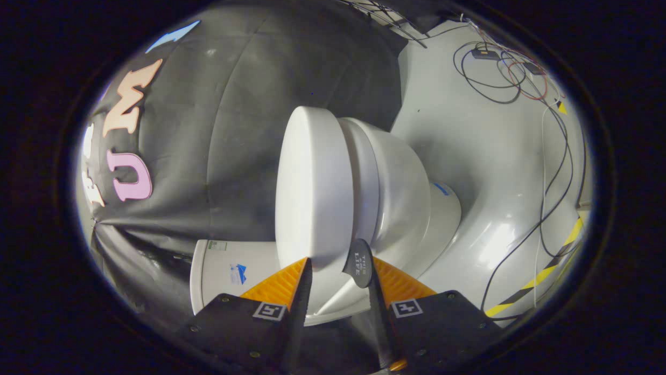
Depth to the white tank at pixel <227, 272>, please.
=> Somewhere near 0.391 metres.
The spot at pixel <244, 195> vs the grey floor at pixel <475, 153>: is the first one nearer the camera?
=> no
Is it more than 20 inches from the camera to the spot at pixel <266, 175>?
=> yes
